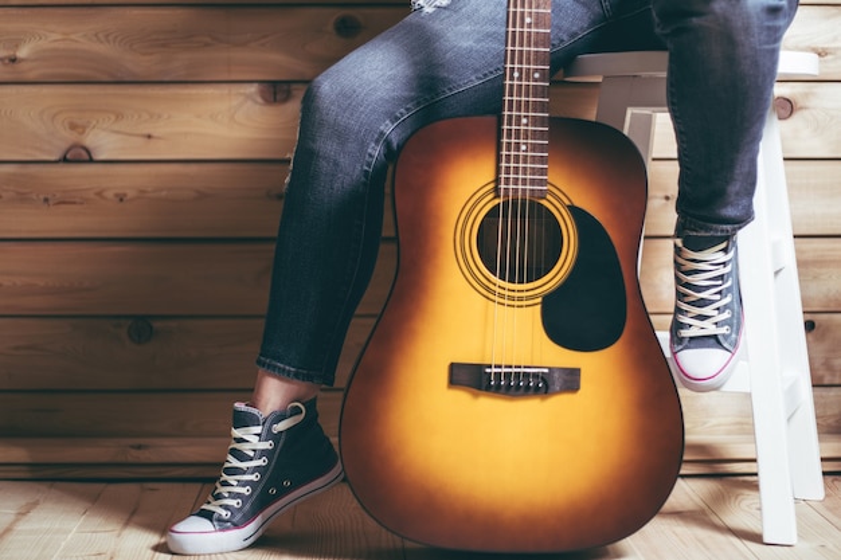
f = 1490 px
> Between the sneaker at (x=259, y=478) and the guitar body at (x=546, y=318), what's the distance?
0.40 metres
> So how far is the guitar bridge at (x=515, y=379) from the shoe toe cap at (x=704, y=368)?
0.23 metres
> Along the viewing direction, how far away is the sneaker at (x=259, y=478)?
1.80 metres
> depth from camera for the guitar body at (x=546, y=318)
1.75 metres
